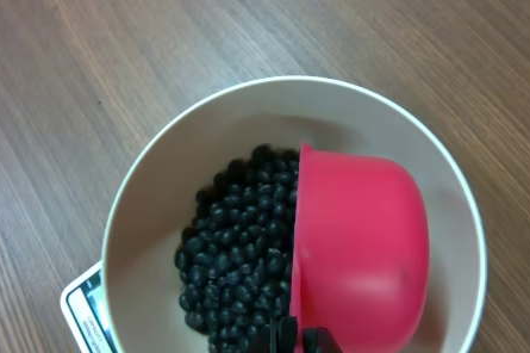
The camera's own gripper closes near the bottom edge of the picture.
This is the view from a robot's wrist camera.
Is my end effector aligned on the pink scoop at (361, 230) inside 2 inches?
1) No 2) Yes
2
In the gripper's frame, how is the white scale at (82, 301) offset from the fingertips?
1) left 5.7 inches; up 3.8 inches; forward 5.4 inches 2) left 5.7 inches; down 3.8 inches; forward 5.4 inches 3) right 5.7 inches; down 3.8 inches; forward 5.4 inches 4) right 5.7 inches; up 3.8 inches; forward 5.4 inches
2
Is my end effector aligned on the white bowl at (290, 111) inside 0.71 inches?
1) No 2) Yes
1
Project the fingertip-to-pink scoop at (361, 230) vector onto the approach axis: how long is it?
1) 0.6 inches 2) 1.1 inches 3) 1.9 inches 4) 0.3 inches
3
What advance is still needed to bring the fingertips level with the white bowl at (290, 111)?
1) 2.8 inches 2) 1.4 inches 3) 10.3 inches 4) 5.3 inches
4
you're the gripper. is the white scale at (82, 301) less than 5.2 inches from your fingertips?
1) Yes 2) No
2
